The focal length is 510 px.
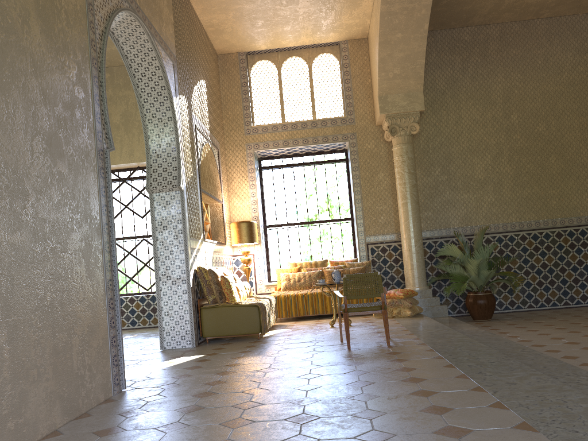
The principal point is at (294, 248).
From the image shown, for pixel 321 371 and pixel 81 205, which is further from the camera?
pixel 321 371

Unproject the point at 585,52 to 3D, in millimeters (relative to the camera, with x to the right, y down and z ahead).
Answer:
(8353, -5617, 14544)

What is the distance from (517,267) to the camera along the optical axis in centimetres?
1445

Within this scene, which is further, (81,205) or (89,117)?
(89,117)

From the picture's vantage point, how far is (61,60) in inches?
222

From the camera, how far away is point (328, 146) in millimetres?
15251

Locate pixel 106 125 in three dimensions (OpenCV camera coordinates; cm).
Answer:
(-247, -162, 669)

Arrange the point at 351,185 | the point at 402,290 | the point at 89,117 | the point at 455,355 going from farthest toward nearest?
1. the point at 351,185
2. the point at 402,290
3. the point at 455,355
4. the point at 89,117

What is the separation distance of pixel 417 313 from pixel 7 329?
9971 millimetres

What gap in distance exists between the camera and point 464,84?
580 inches

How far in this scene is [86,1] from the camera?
6.41 meters

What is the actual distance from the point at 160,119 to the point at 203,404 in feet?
21.2

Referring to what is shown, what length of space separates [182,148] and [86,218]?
4792 mm

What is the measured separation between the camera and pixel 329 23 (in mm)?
13875

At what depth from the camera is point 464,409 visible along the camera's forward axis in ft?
14.6

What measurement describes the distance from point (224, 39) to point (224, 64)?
102 cm

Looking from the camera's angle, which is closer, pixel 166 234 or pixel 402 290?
pixel 166 234

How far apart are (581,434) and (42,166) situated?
5243 mm

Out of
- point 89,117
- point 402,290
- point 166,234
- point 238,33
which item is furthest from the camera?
point 238,33

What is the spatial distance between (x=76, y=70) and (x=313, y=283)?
360 inches

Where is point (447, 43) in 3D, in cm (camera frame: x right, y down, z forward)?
(446, -599, 1482)

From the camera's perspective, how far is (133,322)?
596 inches

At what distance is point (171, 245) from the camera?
1003 cm
